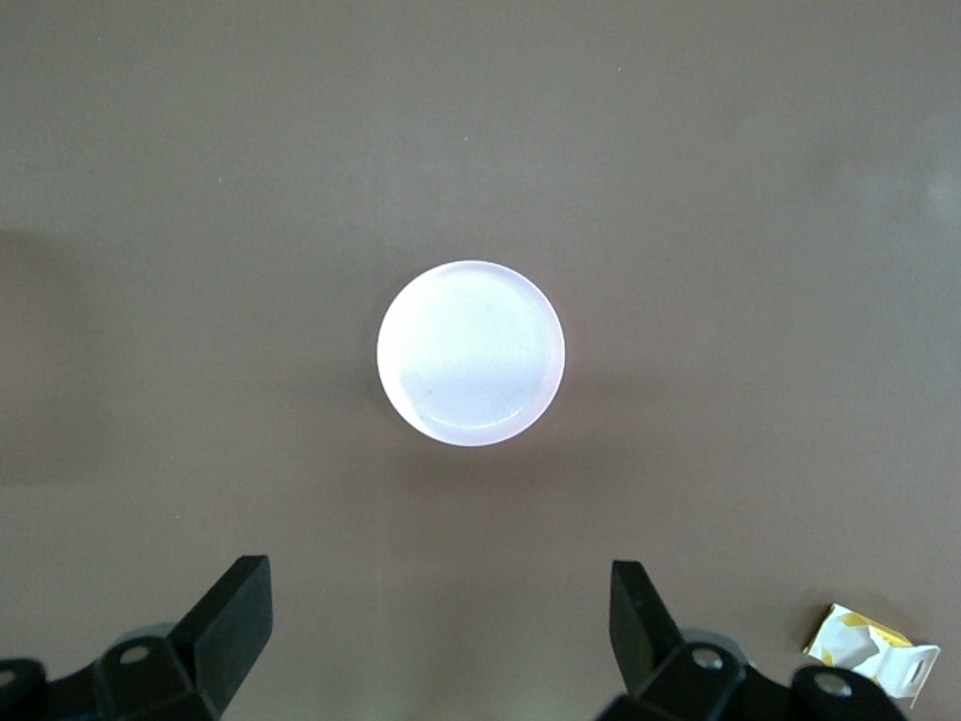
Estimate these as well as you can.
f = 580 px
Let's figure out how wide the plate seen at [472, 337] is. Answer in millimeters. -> 184 mm
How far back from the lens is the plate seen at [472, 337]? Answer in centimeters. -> 58.4 cm
